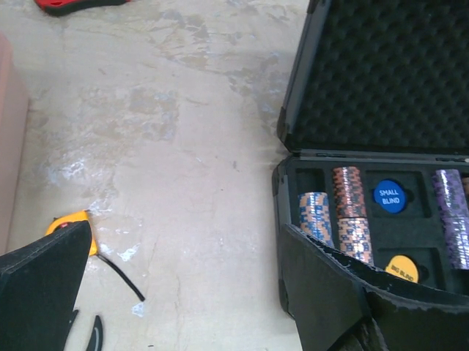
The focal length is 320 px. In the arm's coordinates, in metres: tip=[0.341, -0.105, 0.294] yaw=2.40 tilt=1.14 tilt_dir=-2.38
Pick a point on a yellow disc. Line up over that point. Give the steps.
Yellow disc: pixel (401, 267)
Where the gripper would land: (162, 257)
Error right in the image ≈ 0.324 m
Error up in the image ≈ -0.011 m
Image right, in the arm's axes = (cos(yaw), sin(yaw)) = (cos(2.40), sin(2.40)) = (-0.737, 0.675)
Image up, in the arm's axes = (-sin(yaw), cos(yaw)) = (-0.675, -0.737)
Move = error right * image right + error up * image up = 0.324 * (-0.737, 0.675) + (-0.011) * (-0.675, -0.737) = (-0.231, 0.227) m
Target = tip + move = (0.341, -0.105) + (-0.231, 0.227) = (0.110, 0.122) m
Length of the move = sqrt((-0.231)^2 + 0.227^2) = 0.324 m
Lined up before the move (within 0.02 m)? 0.324 >= 0.02, so no
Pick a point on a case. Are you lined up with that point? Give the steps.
Case: pixel (393, 111)
Where the gripper would land: (162, 257)
Error right in the image ≈ 0.301 m
Error up in the image ≈ 0.191 m
Image right, in the arm's axes = (cos(yaw), sin(yaw)) = (cos(2.40), sin(2.40)) = (-0.737, 0.675)
Image up, in the arm's axes = (-sin(yaw), cos(yaw)) = (-0.675, -0.737)
Move = error right * image right + error up * image up = 0.301 * (-0.737, 0.675) + 0.191 * (-0.675, -0.737) = (-0.351, 0.062) m
Target = tip + move = (0.341, -0.105) + (-0.351, 0.062) = (-0.010, -0.043) m
Length of the move = sqrt((-0.351)^2 + 0.062^2) = 0.356 m
Lined up (within 0.02 m)? 0.356 >= 0.02, so no
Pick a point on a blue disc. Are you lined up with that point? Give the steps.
Blue disc: pixel (388, 194)
Where the gripper would land: (162, 257)
Error right in the image ≈ 0.319 m
Error up in the image ≈ 0.090 m
Image right, in the arm's axes = (cos(yaw), sin(yaw)) = (cos(2.40), sin(2.40)) = (-0.737, 0.675)
Image up, in the arm's axes = (-sin(yaw), cos(yaw)) = (-0.675, -0.737)
Move = error right * image right + error up * image up = 0.319 * (-0.737, 0.675) + 0.090 * (-0.675, -0.737) = (-0.296, 0.149) m
Target = tip + move = (0.341, -0.105) + (-0.296, 0.149) = (0.045, 0.044) m
Length of the move = sqrt((-0.296)^2 + 0.149^2) = 0.331 m
Lined up (within 0.02 m)? 0.331 >= 0.02, so no
